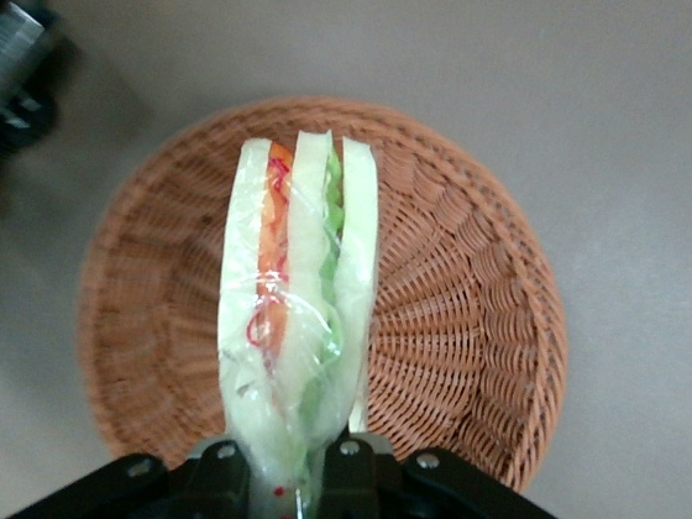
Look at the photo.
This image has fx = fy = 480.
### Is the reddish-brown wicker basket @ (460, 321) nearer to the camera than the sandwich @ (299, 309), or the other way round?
sandwich

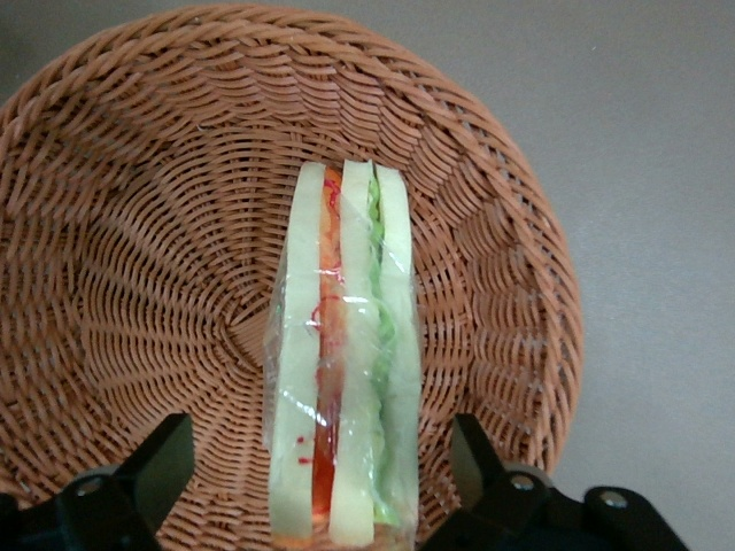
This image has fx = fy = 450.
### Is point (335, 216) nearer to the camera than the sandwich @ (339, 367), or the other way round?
sandwich @ (339, 367)

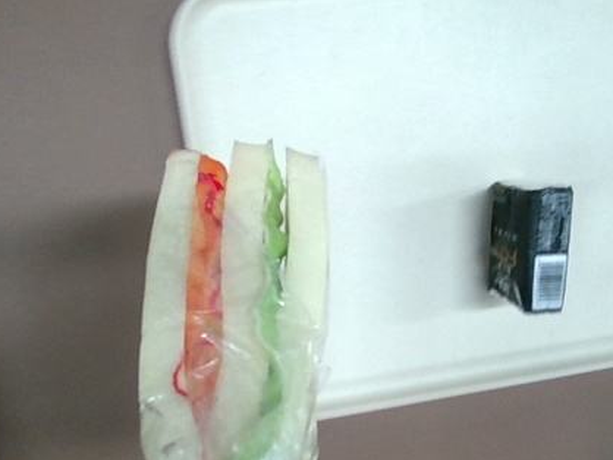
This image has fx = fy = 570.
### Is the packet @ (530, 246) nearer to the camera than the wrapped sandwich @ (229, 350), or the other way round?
wrapped sandwich

